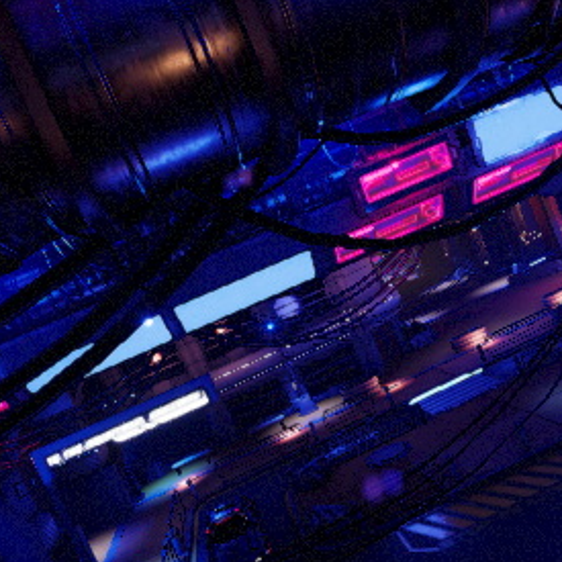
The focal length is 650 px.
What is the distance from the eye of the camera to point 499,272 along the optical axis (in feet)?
197

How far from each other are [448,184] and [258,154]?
16440mm

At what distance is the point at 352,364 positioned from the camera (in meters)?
41.6

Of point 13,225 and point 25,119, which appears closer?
point 25,119

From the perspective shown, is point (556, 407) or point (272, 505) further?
point (272, 505)

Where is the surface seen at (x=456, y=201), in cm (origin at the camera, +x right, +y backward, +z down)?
(577, -2130, -254)

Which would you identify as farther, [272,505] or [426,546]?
[272,505]

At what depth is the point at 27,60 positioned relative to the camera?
430 cm

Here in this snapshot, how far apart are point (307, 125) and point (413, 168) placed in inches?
616

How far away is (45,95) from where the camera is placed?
4331 mm

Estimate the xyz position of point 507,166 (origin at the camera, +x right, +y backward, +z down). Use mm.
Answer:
(7407, -21211, -3656)

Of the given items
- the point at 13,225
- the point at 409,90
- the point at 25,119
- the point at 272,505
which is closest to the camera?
the point at 25,119

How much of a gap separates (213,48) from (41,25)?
3.78 ft

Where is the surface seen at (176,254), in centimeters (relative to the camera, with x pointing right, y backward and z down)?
(-311, -1992, -74)

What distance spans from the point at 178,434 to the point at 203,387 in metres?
1.49

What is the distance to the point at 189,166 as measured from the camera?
507 cm

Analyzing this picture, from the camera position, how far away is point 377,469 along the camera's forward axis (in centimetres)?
2623

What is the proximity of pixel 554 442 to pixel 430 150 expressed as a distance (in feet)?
35.3

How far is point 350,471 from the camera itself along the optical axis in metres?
27.3

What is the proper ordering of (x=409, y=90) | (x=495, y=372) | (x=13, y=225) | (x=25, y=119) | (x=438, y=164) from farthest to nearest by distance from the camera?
(x=495, y=372), (x=438, y=164), (x=409, y=90), (x=13, y=225), (x=25, y=119)

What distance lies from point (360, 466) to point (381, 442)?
7.49ft

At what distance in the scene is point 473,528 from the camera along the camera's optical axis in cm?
1901

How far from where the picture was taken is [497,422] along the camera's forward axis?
2568 cm
